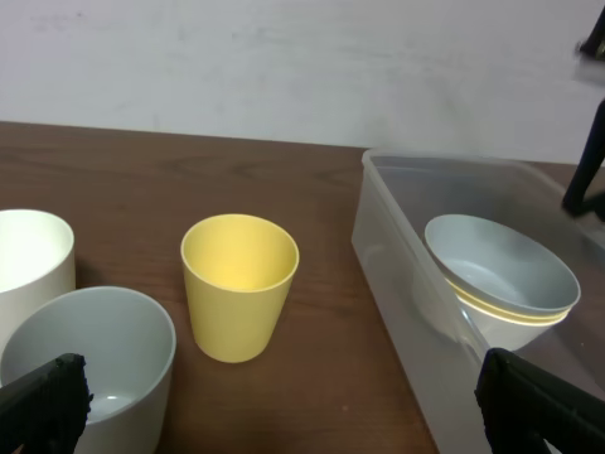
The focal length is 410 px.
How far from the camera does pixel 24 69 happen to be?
50.0 centimetres

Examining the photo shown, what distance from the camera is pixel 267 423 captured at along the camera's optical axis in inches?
10.16

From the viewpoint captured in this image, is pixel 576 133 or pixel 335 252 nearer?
pixel 335 252

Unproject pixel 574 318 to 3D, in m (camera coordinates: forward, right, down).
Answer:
(0.359, 0.229, 0.077)

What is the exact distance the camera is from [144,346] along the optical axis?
22.4 centimetres

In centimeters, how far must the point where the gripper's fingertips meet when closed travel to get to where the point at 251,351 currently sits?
20.1

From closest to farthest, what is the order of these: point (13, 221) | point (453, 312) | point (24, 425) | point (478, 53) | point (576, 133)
point (24, 425), point (453, 312), point (13, 221), point (478, 53), point (576, 133)

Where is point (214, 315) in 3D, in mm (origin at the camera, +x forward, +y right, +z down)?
(250, -54, 55)

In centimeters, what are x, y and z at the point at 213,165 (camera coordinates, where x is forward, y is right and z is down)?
(52.1, -11.5, -7.9)

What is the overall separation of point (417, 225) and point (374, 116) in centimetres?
24.2

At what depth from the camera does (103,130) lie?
0.555 m

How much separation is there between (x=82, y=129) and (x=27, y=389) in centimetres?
56.1

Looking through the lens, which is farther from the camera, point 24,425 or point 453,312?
point 453,312

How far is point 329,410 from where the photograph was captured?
273 mm

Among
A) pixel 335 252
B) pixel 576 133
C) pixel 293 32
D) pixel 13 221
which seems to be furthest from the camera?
pixel 576 133

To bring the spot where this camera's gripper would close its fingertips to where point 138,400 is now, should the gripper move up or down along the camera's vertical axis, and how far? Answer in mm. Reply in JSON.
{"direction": "down", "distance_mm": 42}

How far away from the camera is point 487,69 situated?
597mm

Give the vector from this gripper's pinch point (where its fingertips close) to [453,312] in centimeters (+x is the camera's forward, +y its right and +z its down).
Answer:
(12.9, 8.8, 1.2)

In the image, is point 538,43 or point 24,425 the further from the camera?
point 538,43

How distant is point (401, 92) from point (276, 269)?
414mm

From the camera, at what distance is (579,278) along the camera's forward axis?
351 mm

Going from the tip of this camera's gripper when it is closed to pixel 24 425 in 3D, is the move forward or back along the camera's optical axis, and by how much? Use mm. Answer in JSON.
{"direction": "back", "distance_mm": 21}

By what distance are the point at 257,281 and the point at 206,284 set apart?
7.6 centimetres

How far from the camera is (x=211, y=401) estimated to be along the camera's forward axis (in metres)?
0.261

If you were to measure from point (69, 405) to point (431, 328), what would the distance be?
21.4cm

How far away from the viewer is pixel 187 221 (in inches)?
16.33

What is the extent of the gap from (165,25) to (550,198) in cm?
46.8
